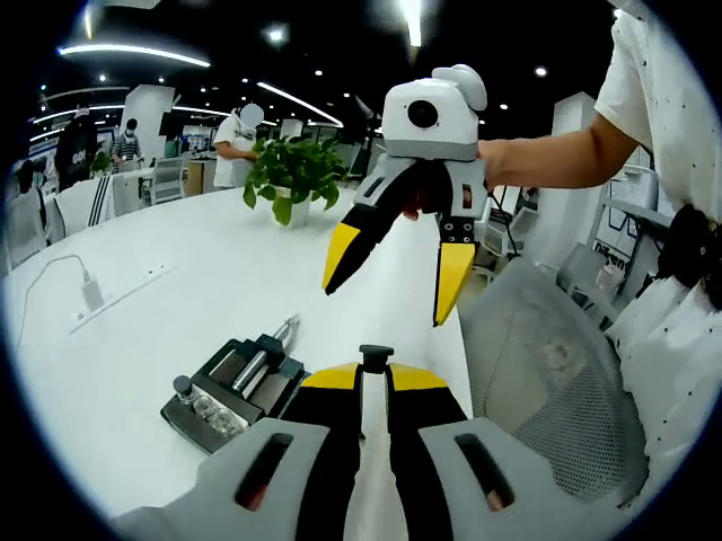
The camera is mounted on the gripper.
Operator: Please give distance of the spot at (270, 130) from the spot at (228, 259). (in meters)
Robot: 6.260 m
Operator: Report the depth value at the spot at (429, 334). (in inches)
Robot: 15.2 in
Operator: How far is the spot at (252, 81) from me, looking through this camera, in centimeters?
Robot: 375.0 cm
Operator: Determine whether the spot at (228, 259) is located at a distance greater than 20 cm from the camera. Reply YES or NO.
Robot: YES
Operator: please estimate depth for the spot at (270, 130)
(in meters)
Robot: 5.150 m
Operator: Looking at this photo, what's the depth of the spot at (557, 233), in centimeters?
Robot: 172.4 cm
